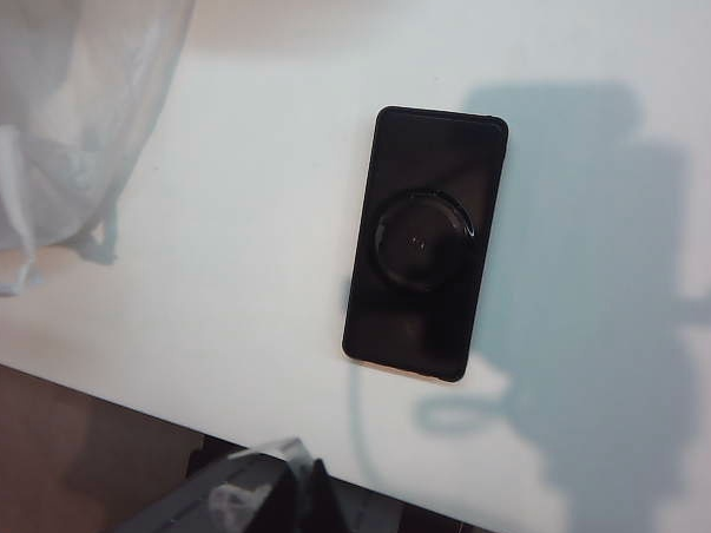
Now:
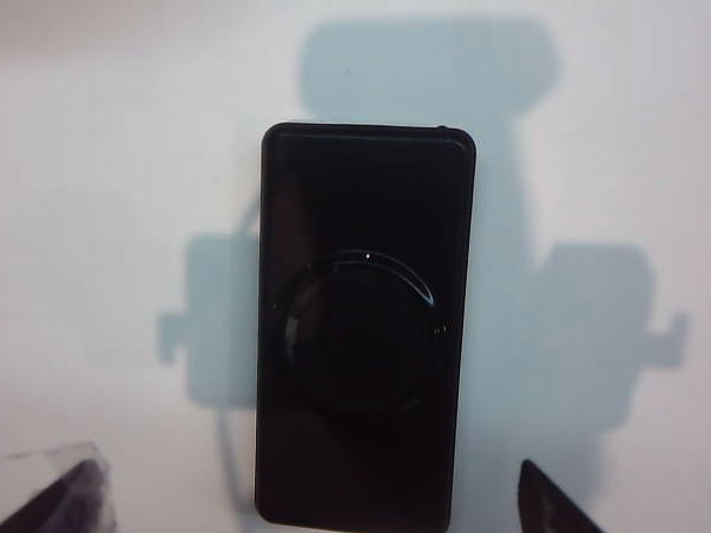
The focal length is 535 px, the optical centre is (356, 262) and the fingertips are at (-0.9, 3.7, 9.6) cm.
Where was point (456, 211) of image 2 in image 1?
[492, 170]
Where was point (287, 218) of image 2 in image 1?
[386, 163]
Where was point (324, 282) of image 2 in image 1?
[404, 204]
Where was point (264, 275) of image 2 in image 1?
[367, 197]
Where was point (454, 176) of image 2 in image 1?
[493, 148]
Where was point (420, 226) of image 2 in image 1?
[467, 175]
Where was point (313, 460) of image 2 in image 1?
[383, 317]
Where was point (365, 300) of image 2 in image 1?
[427, 217]
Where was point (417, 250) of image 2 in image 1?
[464, 190]
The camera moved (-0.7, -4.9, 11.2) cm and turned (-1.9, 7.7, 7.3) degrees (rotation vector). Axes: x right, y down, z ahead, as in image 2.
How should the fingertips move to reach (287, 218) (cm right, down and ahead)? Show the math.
In image 1: (386, 163)
Lens distortion: small
Without the rotation = (386, 163) rotated by (1.9, -7.7, -7.3) degrees = (300, 146)
Disparity in y = 146 - 218 = -72 px
Pixels from centre = 146 - 262 = -116 px
Depth = (focal length * move down - pixels from centre * move ahead) / disparity = (535 * (-4.9) - (-116) * 11.2) / (-72) = (-2621.5 - (-1299.2)) / (-72) = -1322.3 / (-72) = 18.4 cm
Right of the camera = (x - centre x) * depth / focal length = (287 - 356) * 18.4 / 535 = -2.4 cm
Down from the camera = (y - centre y) * depth / focal length = (218 - 262) * 18.4 / 535 = -1.5 cm
From the fingertips = (right, down, depth) - fingertips = (-2.4, -1.5, 18.4) - (-0.9, 3.7, 9.6) = (-1.5, -5.2, 8.8) cm
Would the fingertips close on that exact spot? no
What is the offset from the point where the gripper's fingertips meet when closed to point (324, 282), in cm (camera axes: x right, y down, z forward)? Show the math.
In image 1: (404, 204)
Lens distortion: small
Without the rotation = (404, 204) rotated by (1.9, -7.7, -7.3) degrees = (323, 185)
Disparity in y = 185 - 282 = -97 px
Pixels from centre = 185 - 262 = -77 px
Depth = (focal length * move down - pixels from centre * move ahead) / disparity = (535 * (-4.9) - (-77) * 11.2) / (-97) = (-2621.5 - (-862.4)) / (-97) = -1759.1 / (-97) = 18.1 cm
Right of the camera = (x - centre x) * depth / focal length = (324 - 356) * 18.1 / 535 = -1.1 cm
Down from the camera = (y - centre y) * depth / focal length = (282 - 262) * 18.1 / 535 = 0.7 cm
From the fingertips = (right, down, depth) - fingertips = (-1.1, 0.7, 18.1) - (-0.9, 3.7, 9.6) = (-0.2, -3.0, 8.5) cm
Would the fingertips close on that exact spot? no
